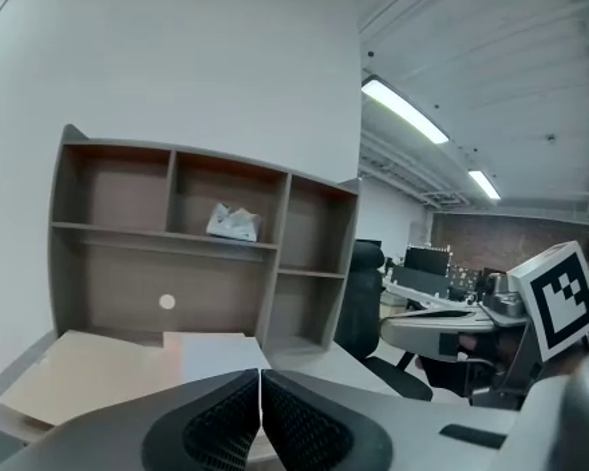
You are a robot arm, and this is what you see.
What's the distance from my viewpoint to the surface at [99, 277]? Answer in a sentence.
The distance from the camera to the surface at [99, 277] comes out to 43.7 cm.
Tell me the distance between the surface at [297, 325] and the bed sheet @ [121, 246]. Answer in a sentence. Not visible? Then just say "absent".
absent
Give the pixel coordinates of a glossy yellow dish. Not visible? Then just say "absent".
absent
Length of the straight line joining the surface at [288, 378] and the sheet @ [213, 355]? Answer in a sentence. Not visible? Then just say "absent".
The 3D distance between the surface at [288, 378] and the sheet @ [213, 355] comes to 44.6 cm.
